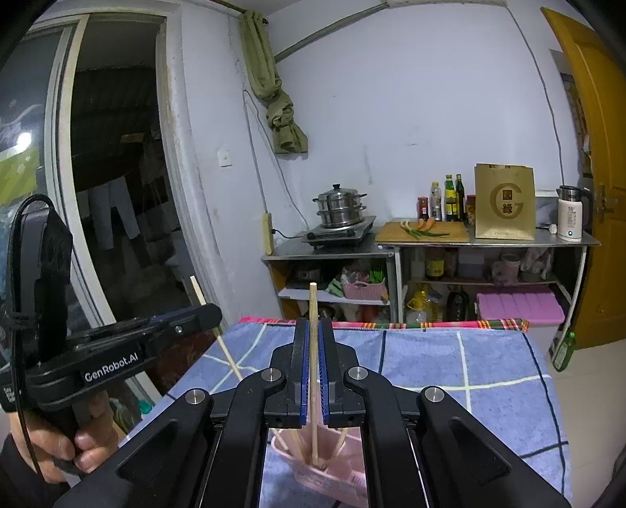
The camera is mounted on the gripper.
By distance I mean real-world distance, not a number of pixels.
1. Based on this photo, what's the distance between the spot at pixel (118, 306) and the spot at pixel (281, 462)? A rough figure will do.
310 cm
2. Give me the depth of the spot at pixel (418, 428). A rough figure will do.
6 cm
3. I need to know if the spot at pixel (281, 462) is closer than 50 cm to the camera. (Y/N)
Y
